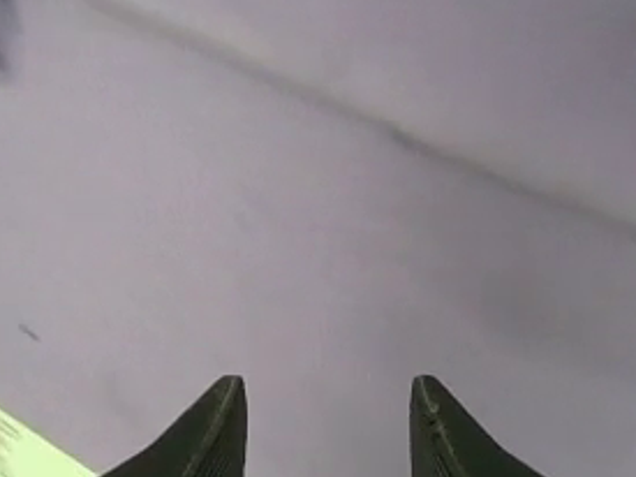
Pixel <371, 147>: more than 14 cm from the lens or not?
yes
i need the depth for pixel <220, 137>
22.6 cm
Now find how far pixel <216, 306> is from pixel <283, 123>.
5.2 cm
Please tell me the depth of pixel <216, 306> as seen from the camera.
23.8 cm
Need depth of pixel <553, 422> from the camera.
20.6 cm
How much distance separates the camera from pixel <283, 123>?
21.8 cm
Estimate the distance from the camera to pixel <100, 466>.
26.8 cm
Estimate how far from the lens pixel <343, 367> is.
22.6 cm
